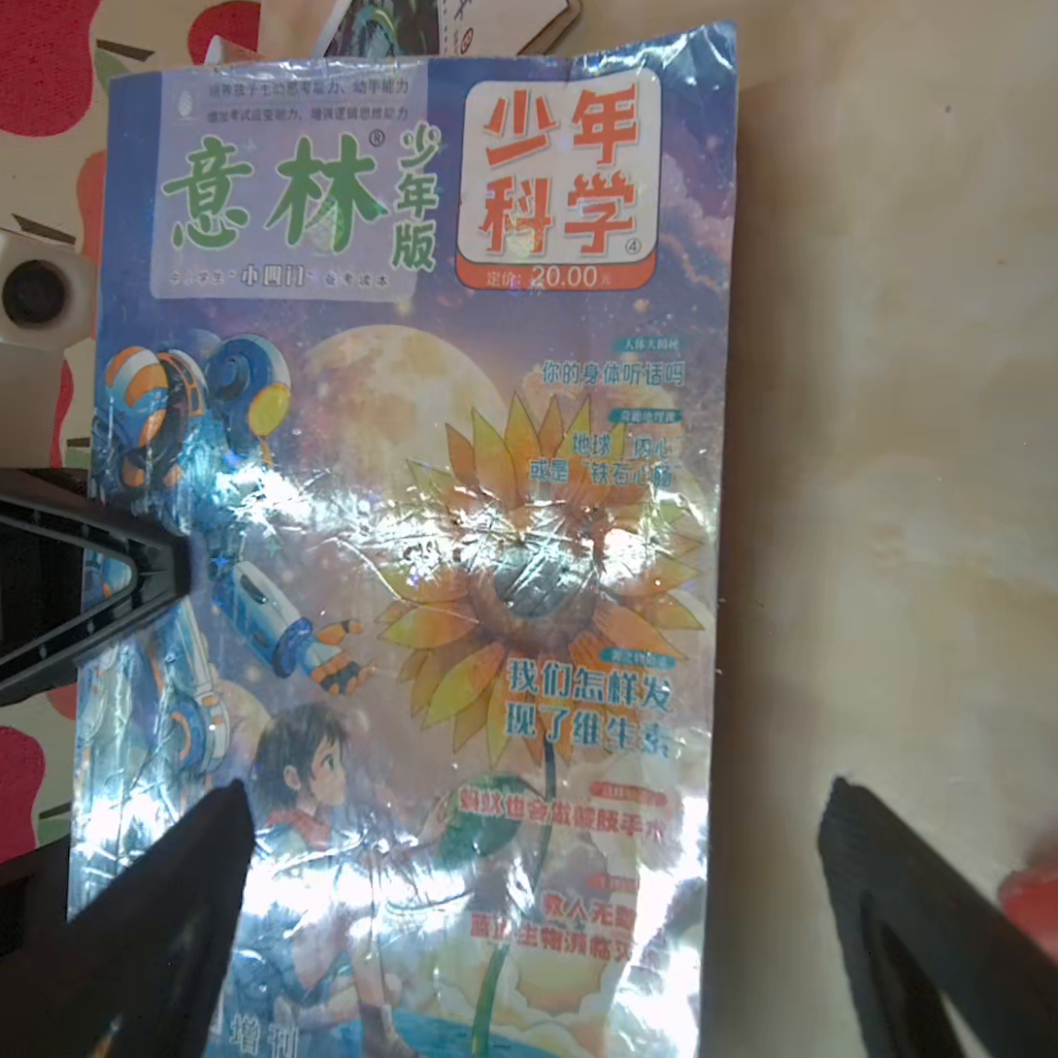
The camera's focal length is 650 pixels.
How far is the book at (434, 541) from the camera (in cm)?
17.1
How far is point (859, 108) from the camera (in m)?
0.16
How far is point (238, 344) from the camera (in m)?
0.18
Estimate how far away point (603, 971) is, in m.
0.15
